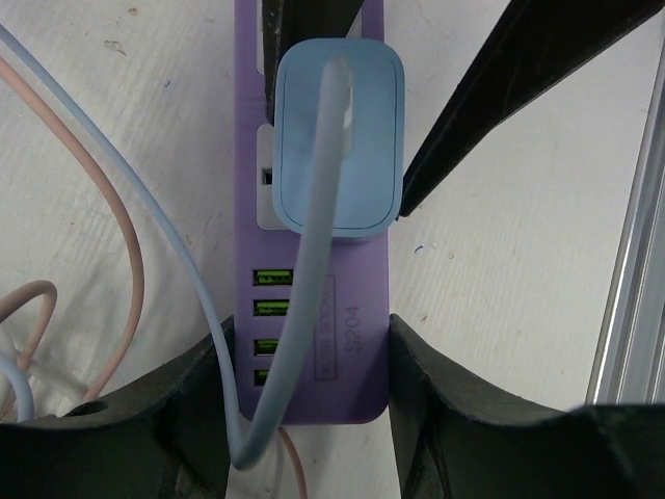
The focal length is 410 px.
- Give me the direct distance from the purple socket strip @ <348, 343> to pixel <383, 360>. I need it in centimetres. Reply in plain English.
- The distance from the purple socket strip @ <348, 343> to pixel <383, 360> is 1.2 cm.
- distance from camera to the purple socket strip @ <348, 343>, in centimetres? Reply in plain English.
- From where the picture was taken, the purple socket strip @ <348, 343> is about 12.5 cm away.
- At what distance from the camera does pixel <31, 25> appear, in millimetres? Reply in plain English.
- From the viewpoint of this photo, pixel <31, 25> is 132 mm away.
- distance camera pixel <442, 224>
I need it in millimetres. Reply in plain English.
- Relative to the camera, pixel <442, 224> sits at a depth of 188 mm.
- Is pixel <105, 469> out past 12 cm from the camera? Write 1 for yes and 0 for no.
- 0
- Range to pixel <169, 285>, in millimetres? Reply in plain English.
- From the lens, pixel <169, 285> is about 145 mm away.
